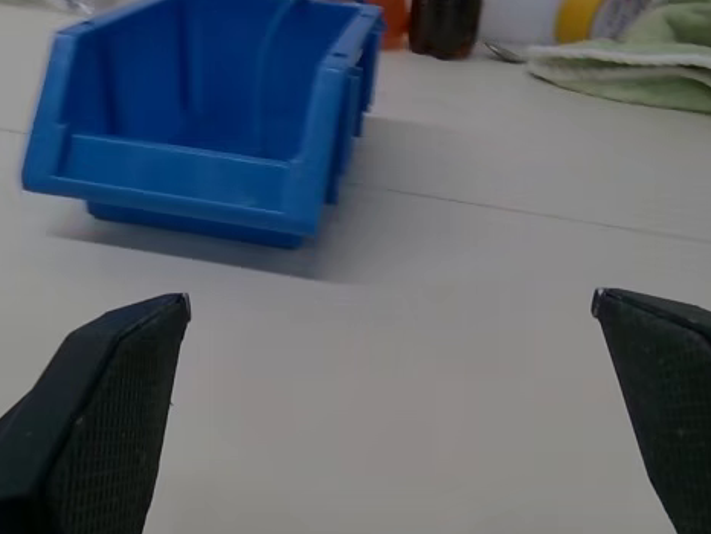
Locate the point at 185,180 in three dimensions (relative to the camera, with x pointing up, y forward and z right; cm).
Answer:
(3.5, 24.1, -6.9)

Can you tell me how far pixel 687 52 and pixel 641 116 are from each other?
0.094 metres

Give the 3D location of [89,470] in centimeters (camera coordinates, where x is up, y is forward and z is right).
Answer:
(-2.2, 6.4, -2.9)

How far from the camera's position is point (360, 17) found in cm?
33.5

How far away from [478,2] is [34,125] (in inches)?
18.96

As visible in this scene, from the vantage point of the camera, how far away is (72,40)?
23.9 centimetres

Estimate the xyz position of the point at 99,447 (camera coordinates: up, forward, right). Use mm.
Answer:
(-20, 66, -29)

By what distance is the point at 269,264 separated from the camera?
0.856 ft

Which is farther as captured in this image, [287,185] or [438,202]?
[438,202]

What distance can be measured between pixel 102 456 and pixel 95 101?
23.3 centimetres

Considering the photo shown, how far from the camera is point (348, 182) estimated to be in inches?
13.14

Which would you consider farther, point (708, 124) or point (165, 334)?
point (708, 124)

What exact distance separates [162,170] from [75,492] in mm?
197

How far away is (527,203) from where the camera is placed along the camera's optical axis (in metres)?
0.341

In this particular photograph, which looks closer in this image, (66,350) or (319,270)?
(66,350)

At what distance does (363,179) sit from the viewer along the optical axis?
34.0 centimetres

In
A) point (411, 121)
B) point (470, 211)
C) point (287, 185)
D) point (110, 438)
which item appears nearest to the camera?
point (110, 438)

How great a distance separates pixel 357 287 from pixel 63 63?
0.496 ft

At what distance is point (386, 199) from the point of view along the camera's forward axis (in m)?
0.323

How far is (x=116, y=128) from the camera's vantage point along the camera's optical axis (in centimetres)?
28.1

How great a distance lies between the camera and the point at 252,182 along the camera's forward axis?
0.786 ft

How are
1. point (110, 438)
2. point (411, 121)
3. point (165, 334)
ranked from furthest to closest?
1. point (411, 121)
2. point (165, 334)
3. point (110, 438)
